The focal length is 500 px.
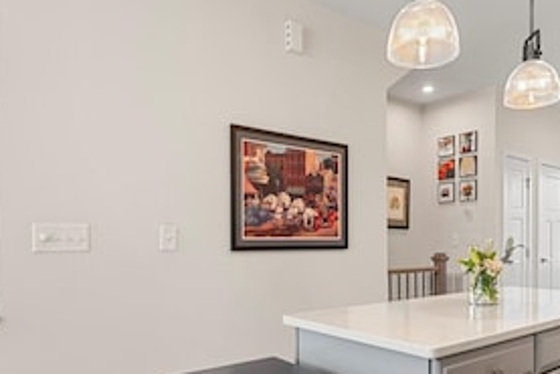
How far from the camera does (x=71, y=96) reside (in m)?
2.60

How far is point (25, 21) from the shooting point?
100 inches

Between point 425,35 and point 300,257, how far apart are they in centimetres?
173

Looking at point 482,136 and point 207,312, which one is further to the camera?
point 482,136

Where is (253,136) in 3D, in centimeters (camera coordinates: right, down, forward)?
(-13, -27, 309)

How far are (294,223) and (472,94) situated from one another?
309cm

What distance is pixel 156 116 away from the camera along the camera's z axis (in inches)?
111

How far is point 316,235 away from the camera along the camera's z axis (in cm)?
328

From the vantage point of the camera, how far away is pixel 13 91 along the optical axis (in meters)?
2.47

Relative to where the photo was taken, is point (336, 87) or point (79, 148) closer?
point (79, 148)

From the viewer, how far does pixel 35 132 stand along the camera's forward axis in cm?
249

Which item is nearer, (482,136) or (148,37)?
(148,37)

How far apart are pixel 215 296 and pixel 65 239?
815 millimetres

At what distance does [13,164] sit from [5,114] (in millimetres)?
216

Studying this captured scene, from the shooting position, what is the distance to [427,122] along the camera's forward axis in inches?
228

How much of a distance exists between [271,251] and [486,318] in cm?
164

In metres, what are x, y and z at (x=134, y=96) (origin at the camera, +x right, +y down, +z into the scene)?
(-0.70, -0.43, 2.76)

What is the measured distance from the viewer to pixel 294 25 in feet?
11.1

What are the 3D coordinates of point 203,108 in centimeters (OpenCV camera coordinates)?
(-39, -40, 296)

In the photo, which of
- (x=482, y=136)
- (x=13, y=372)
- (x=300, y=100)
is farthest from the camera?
(x=482, y=136)

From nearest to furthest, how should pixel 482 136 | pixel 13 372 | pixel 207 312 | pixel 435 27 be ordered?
pixel 435 27, pixel 13 372, pixel 207 312, pixel 482 136

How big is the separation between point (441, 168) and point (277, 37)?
2910 millimetres

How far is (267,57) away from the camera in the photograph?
10.7 feet
